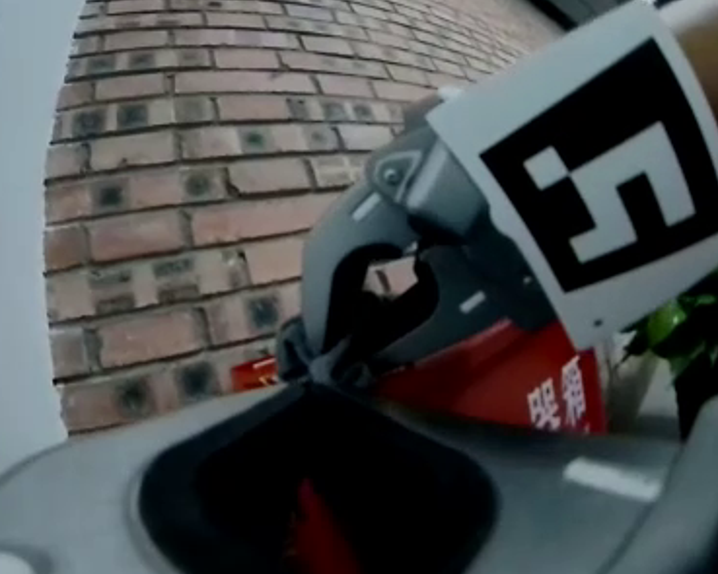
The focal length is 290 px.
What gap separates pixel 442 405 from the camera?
0.179m

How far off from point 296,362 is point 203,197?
0.823 feet

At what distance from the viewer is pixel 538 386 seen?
23.1 centimetres

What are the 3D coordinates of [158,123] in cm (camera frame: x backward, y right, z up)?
(-28.9, -25.8, 21.3)

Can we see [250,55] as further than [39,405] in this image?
Yes

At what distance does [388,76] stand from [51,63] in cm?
60.3

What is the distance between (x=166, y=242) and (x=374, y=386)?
0.897ft

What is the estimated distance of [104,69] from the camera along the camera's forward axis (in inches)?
9.92

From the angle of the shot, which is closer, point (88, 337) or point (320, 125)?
point (88, 337)

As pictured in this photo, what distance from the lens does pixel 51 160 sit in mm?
215

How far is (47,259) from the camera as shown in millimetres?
211

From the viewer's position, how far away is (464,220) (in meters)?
0.085

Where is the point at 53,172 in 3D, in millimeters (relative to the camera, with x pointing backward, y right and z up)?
(-217, -363, 128)

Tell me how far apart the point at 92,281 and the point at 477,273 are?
1.150ft

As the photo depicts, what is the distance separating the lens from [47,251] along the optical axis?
0.211 m

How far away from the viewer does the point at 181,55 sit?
315 millimetres

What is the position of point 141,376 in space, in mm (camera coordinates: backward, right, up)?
(-253, -221, -103)

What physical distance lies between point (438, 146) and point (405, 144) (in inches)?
0.64

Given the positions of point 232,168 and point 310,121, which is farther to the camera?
point 310,121

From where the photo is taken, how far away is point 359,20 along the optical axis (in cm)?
52.6

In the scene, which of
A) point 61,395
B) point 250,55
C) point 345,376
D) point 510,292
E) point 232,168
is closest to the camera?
point 510,292

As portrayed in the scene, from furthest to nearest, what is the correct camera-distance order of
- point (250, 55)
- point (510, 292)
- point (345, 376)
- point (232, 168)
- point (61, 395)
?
point (250, 55)
point (232, 168)
point (61, 395)
point (345, 376)
point (510, 292)

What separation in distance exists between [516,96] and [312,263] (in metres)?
0.110
